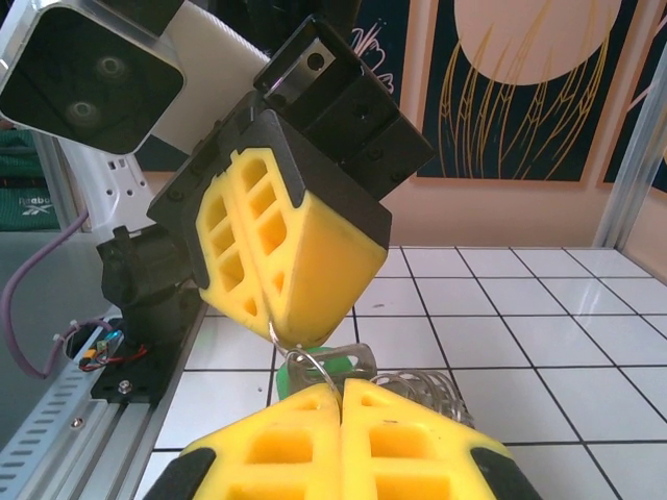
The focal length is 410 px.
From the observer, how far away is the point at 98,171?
388 millimetres

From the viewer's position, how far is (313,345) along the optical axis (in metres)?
0.110

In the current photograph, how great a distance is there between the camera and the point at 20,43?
4.28 inches

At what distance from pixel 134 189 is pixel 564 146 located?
27.52 inches

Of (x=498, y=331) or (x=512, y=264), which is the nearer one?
(x=498, y=331)

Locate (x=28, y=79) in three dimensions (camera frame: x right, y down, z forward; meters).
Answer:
(-0.085, -0.049, 0.114)

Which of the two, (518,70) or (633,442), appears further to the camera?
(518,70)

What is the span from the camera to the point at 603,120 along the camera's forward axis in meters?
0.708

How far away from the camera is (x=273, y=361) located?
46.9cm

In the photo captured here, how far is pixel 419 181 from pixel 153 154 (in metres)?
0.468

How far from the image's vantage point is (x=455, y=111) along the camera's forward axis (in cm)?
69.4

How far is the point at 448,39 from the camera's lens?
64.4cm

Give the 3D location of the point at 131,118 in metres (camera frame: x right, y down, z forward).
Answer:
(-0.065, -0.044, 0.133)

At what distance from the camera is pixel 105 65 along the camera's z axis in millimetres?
118

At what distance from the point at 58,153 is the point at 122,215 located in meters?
0.396

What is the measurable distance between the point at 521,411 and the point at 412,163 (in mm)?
356

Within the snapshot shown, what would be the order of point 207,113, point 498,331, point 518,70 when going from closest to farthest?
point 207,113
point 498,331
point 518,70

